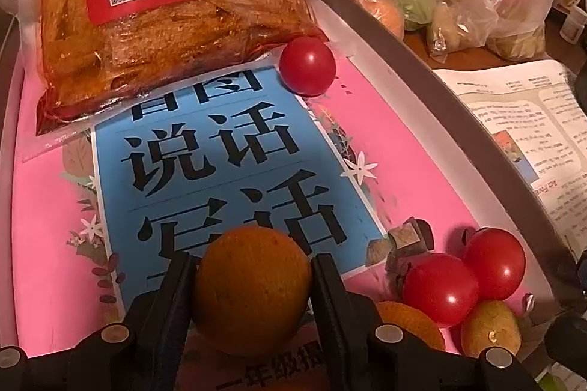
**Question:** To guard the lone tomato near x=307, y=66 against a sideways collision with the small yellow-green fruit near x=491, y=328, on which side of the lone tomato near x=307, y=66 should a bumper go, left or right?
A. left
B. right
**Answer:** B

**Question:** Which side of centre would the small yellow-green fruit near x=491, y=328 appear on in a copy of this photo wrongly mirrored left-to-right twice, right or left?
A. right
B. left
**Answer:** A

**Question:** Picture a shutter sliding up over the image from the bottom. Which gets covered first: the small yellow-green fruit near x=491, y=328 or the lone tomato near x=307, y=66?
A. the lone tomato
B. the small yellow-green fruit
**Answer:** B

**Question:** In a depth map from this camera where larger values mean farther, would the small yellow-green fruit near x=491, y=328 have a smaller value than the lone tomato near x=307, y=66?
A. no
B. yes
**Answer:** B

